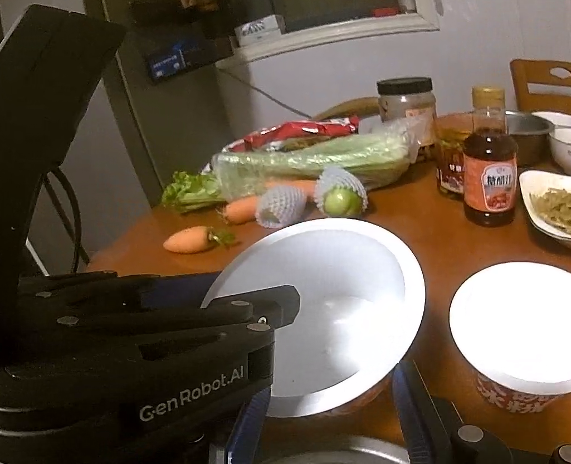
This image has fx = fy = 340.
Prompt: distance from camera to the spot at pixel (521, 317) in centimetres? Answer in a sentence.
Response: The spot at pixel (521, 317) appears at a camera distance of 19.2 cm.

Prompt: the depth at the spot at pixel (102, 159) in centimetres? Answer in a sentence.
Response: The estimated depth of the spot at pixel (102, 159) from the camera is 94.4 cm.

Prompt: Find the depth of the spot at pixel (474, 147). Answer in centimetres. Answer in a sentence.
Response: The camera's distance to the spot at pixel (474, 147) comes out to 30.9 cm.

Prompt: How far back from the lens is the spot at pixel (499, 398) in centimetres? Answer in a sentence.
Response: The camera depth at the spot at pixel (499, 398) is 15.4 cm.

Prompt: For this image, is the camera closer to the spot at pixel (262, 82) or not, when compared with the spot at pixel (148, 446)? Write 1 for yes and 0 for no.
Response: 0

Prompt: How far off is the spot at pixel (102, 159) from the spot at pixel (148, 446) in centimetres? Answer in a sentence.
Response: The estimated distance from the spot at pixel (102, 159) to the spot at pixel (148, 446) is 107.1 cm.

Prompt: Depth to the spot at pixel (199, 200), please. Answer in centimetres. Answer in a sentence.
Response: The picture puts the spot at pixel (199, 200) at a depth of 54.6 cm.

